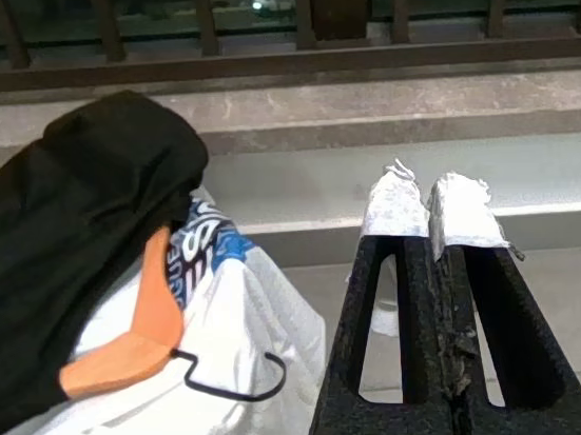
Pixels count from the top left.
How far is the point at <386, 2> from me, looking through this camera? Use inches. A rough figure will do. 36 inches.
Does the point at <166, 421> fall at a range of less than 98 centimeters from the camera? Yep.
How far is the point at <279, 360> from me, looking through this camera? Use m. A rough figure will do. 0.53 meters.
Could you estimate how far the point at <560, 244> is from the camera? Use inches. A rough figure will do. 40 inches.
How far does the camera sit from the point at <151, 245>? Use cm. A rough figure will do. 62 centimeters.
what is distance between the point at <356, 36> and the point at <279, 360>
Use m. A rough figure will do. 0.54 meters.
